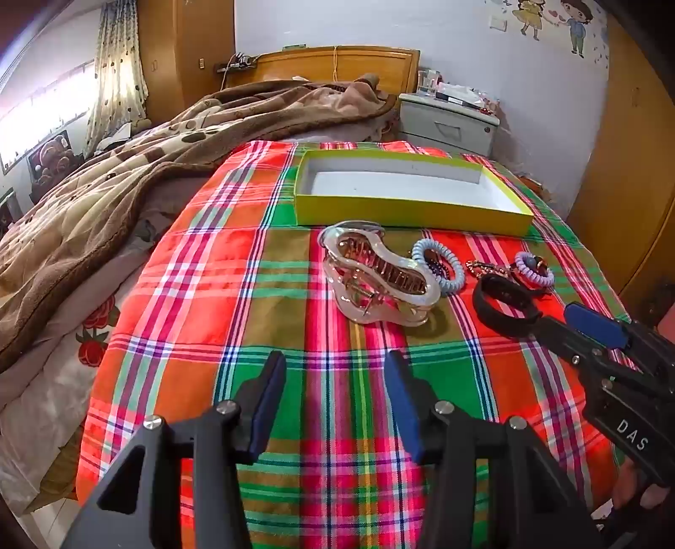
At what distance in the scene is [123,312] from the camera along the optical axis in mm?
170

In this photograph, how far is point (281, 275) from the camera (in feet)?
0.675

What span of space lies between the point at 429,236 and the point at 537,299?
12.9 centimetres

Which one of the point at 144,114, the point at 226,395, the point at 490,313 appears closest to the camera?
the point at 226,395

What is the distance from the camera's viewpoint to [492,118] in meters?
0.673

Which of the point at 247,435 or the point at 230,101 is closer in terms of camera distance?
the point at 247,435

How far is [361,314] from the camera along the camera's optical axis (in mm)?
175

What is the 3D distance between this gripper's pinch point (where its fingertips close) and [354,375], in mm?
28

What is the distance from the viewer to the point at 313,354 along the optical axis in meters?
0.160

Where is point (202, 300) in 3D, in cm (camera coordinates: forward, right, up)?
(18.6, -10.3, -0.8)

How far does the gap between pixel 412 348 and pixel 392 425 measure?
5.3 cm

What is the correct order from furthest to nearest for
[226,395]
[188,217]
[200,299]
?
[188,217], [200,299], [226,395]

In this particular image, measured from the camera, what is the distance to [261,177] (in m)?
0.336

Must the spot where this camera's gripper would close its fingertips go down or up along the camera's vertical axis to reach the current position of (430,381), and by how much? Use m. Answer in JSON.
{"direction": "down", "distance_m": 0.022}

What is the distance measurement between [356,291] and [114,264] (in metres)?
0.405

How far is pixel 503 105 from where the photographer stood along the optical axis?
2.894 feet

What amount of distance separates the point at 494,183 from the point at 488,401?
323 millimetres

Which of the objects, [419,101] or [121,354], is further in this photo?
[419,101]

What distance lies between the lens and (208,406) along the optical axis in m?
0.129

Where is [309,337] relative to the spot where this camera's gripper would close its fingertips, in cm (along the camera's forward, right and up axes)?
(3.8, -1.6, 0.4)

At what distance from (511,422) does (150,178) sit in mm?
539

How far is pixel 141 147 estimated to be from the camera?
2.248 ft

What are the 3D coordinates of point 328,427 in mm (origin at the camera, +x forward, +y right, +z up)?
(128, -3, -75)

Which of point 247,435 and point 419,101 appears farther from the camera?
point 419,101

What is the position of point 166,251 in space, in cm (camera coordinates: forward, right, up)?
(22.7, -17.5, 4.0)

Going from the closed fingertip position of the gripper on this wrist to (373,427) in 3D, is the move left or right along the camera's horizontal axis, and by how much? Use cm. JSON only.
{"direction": "right", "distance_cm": 2.2}

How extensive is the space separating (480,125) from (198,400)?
1.098m
